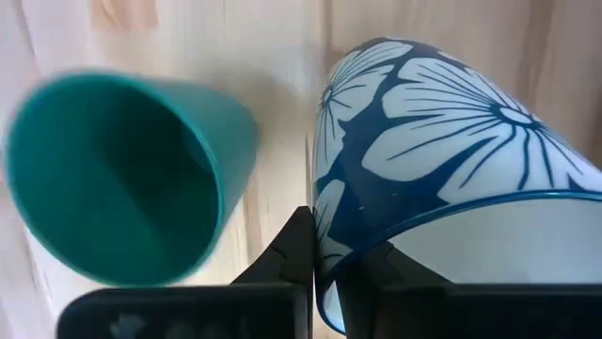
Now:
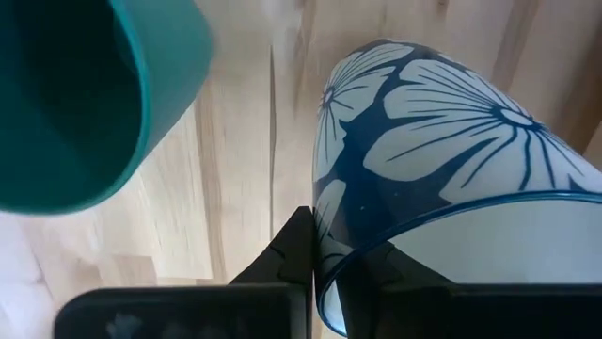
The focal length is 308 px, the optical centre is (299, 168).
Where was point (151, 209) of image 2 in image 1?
[207, 273]
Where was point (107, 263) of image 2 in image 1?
hidden
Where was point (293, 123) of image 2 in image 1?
hidden
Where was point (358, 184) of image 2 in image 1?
on the gripper
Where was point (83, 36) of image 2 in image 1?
[168, 136]
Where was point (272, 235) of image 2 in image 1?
hidden
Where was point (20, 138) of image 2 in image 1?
[127, 224]
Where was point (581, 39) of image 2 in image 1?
[594, 120]
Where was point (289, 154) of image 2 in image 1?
hidden
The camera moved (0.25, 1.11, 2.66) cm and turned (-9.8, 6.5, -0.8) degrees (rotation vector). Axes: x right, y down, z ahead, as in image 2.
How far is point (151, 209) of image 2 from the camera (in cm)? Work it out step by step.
In image 1: (207, 273)
Lens distortion: small
Corrected for the turn = (207, 273) rotated by (9.8, -6.5, 0.8) degrees = (171, 218)
Parallax in x = 171 - 151 = 20 px
Pixels from centre = 171 - 299 = -128 px
Depth = (focal length * move right - pixels from centre * move ahead) / parallax = (308 * 0.25 - (-128) * 2.66) / 20 = (77 - (-340.48)) / 20 = 417.48 / 20 = 20.9 cm
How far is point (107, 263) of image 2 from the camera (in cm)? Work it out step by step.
In image 1: hidden, so can't triangulate
Depth ≈ 22.8 cm
